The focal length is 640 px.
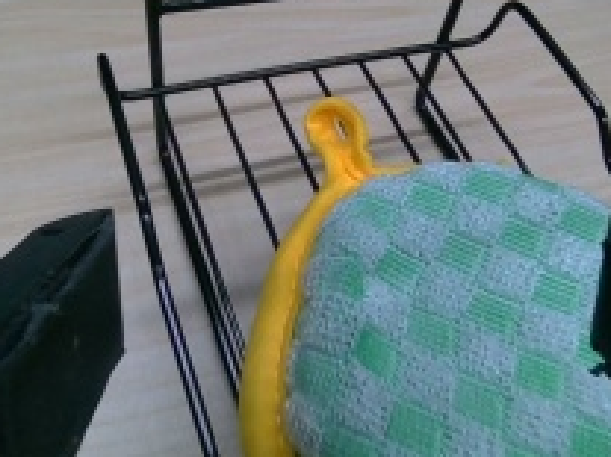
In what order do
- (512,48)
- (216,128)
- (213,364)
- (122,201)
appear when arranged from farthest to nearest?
(512,48) > (216,128) > (122,201) > (213,364)

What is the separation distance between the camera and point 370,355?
5.11 inches

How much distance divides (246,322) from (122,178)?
69 mm

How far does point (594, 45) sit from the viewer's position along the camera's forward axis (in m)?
0.300

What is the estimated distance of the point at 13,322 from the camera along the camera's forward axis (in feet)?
0.228

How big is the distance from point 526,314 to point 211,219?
116 mm

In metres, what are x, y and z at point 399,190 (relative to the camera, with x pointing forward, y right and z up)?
(0.155, 0.023, 0.009)

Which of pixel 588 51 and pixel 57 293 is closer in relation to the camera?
pixel 57 293

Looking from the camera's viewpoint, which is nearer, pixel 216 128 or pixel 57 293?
pixel 57 293

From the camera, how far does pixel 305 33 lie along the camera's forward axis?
0.278m

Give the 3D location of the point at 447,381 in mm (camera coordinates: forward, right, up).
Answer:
(129, 28, -31)

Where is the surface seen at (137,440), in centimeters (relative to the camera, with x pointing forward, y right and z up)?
(17.8, -4.7, -5.9)

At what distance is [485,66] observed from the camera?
28.1 centimetres

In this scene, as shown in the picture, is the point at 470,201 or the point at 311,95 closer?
the point at 470,201

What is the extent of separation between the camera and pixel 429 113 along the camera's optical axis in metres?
0.258

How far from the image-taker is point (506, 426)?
126 millimetres

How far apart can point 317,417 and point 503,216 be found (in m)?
0.066

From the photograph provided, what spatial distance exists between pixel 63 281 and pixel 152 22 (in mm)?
125

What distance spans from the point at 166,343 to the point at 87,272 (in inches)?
4.54

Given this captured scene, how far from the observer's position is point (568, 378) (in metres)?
0.133

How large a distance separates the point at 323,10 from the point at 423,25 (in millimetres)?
47

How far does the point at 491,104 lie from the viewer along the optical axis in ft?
0.880

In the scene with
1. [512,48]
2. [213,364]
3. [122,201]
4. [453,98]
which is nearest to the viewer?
[213,364]
